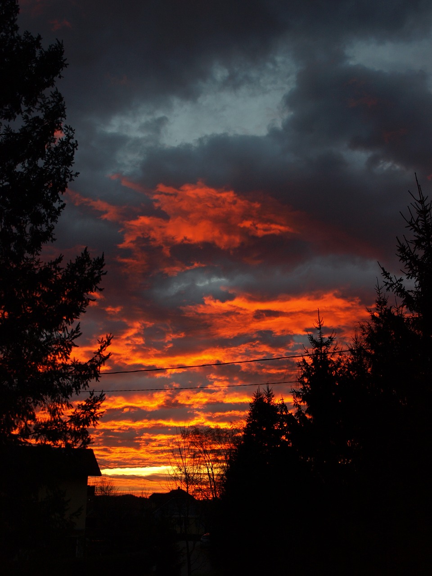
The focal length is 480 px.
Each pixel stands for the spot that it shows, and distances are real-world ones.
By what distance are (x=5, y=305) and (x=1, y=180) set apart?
12.2 feet

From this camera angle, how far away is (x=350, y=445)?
21.0m

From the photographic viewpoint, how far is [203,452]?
47250 millimetres

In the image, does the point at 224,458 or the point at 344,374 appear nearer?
the point at 344,374

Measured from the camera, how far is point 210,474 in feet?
151

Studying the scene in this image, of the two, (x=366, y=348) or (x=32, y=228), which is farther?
(x=366, y=348)

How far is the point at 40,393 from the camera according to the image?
1277cm

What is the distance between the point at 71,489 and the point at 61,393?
2055 cm

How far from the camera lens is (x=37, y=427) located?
12828mm

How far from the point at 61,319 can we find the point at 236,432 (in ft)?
128

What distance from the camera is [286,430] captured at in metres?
22.3

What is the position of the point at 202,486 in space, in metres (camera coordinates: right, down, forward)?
(-1.25, 18.68, 44.84)

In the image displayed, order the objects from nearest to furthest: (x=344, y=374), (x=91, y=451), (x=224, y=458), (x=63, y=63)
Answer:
(x=63, y=63) → (x=344, y=374) → (x=91, y=451) → (x=224, y=458)

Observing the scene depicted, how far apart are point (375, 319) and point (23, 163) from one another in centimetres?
1888

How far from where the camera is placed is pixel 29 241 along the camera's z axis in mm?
14188

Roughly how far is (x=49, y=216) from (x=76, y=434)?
6.53 meters

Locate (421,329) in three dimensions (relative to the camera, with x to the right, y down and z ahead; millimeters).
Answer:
(5590, 1120, 12945)

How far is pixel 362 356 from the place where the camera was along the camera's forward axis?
78.3 ft

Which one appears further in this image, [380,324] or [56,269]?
[380,324]

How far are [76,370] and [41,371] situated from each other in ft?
3.10

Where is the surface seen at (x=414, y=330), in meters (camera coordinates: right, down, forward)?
(6.32, 1.35, 15.13)

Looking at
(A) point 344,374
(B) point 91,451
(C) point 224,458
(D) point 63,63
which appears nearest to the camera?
(D) point 63,63

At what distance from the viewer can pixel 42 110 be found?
15250 mm
